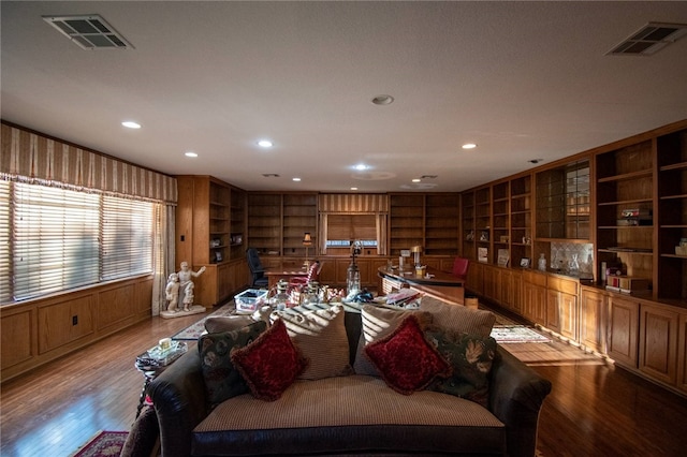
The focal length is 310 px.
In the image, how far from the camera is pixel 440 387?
205 centimetres

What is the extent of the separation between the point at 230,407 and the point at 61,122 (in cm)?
310

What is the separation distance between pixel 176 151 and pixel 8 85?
1.89m

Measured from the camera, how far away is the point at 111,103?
2.52m

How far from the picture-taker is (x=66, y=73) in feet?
6.73

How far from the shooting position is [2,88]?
227 centimetres

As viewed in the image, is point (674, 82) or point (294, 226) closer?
point (674, 82)

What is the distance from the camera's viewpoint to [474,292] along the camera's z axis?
7.32 metres

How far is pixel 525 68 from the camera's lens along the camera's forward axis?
1949 millimetres

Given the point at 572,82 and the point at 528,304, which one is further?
the point at 528,304

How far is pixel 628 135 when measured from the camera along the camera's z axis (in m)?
3.42

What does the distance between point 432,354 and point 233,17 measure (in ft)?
7.35

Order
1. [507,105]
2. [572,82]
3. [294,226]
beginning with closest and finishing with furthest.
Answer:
[572,82]
[507,105]
[294,226]

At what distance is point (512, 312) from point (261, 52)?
590 cm

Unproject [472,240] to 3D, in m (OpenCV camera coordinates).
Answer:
(3.22, 0.31, 7.84)

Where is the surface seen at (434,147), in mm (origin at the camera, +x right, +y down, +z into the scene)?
(1101, -984, 3822)

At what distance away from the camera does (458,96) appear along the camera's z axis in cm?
235

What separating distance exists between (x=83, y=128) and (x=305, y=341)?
308cm

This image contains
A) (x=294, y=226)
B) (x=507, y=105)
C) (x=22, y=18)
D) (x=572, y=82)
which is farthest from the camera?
(x=294, y=226)

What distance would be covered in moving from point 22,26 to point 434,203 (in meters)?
8.11

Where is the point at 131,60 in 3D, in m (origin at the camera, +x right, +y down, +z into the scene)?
(-1.27, -1.00, 1.88)

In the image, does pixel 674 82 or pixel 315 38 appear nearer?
pixel 315 38

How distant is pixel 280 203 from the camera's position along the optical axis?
8.38 m
